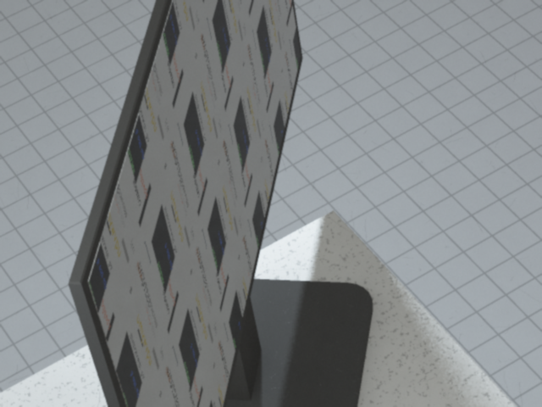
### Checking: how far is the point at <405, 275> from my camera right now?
2.54 meters

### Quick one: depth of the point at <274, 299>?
1.61 meters

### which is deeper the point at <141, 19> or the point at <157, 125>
The point at <141, 19>

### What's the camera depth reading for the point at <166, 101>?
1.20 meters

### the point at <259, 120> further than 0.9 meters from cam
Yep

